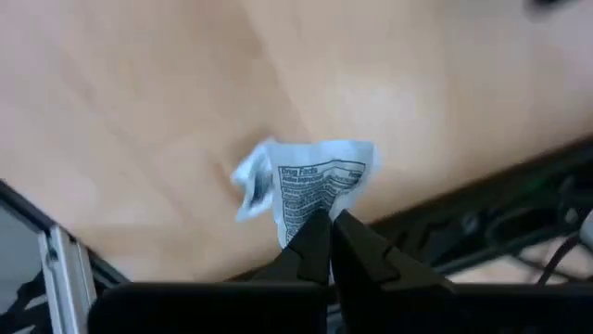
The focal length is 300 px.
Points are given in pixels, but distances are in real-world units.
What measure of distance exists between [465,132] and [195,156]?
0.18 metres

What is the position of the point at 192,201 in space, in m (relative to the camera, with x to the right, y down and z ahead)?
(-0.072, 0.023, 0.205)

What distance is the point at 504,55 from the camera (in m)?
0.17

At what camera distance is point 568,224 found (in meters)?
0.22

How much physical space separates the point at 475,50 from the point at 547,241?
0.17 m

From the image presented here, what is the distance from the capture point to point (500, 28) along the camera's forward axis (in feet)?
0.55

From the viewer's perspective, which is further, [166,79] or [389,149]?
[389,149]

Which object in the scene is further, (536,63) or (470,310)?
(536,63)

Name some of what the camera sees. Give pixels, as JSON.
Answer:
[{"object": "white packet", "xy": [310, 186]}]

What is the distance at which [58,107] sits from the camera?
0.538 feet

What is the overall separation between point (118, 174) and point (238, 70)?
102 millimetres

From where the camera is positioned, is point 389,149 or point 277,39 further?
point 389,149

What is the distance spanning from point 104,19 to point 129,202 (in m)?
0.11

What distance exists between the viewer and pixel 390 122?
0.624 feet

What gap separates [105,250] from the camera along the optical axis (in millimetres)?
219

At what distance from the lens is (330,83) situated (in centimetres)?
17.3

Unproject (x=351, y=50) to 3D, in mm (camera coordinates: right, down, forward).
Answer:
(30, -65, 165)

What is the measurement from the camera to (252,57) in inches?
6.37
